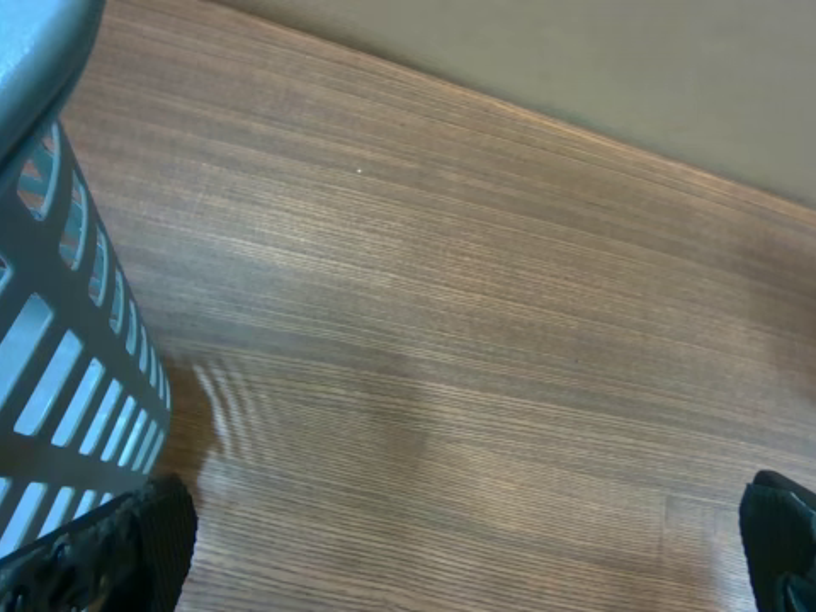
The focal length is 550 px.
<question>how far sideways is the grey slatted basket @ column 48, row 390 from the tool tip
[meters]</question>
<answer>Looks like 0.110 m left.</answer>
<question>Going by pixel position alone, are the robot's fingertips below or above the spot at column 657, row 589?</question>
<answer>The robot's fingertips appear above the spot at column 657, row 589 in the picture.</answer>
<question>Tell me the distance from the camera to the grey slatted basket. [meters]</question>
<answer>0.143 m from the camera.</answer>
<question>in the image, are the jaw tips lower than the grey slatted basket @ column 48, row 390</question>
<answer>Yes.</answer>
